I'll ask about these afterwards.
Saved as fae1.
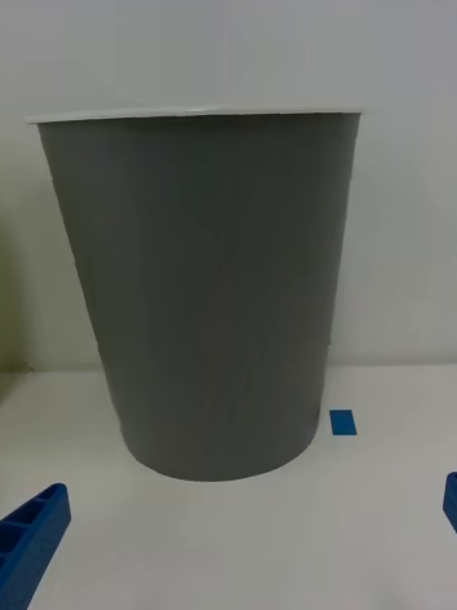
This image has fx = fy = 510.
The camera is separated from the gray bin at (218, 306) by 29.3 cm.
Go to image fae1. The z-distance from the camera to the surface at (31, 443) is 39.5 cm.
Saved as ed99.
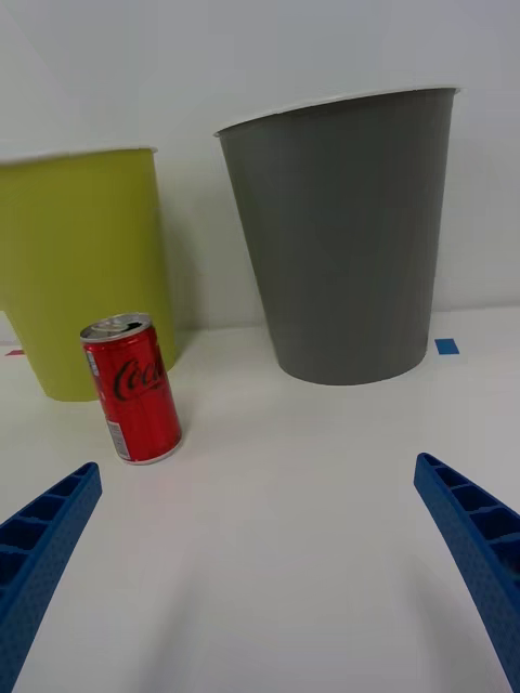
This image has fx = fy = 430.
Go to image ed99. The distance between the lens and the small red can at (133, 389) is 29.6 cm.
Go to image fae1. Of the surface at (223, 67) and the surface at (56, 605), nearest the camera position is the surface at (56, 605).
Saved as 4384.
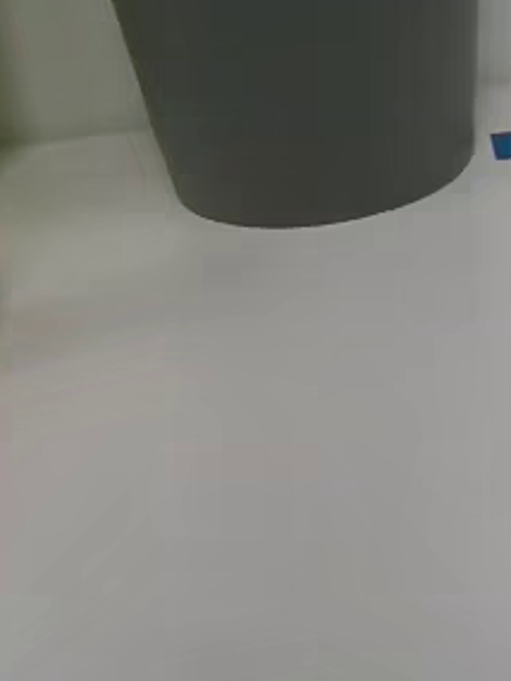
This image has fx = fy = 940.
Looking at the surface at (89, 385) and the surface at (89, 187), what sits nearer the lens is the surface at (89, 385).
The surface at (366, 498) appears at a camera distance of 26.8 cm.
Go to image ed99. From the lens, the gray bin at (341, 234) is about 33.2 cm away.
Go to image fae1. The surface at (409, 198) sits 44.7 cm from the camera.
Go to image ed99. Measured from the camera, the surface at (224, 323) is 58.9 cm away.
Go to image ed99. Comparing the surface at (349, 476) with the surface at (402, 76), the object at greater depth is the surface at (402, 76).
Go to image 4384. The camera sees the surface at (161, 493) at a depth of 28.4 cm.
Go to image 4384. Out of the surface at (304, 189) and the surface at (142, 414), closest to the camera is the surface at (142, 414).
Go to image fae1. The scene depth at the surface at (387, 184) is 44.4 cm.
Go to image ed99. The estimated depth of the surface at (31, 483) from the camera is 32.1 cm.
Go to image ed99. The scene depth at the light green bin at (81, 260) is 38.0 cm.
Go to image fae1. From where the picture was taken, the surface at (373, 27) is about 40.3 cm away.
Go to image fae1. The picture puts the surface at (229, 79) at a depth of 41.9 cm.
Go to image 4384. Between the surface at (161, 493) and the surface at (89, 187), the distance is 27.9 cm.
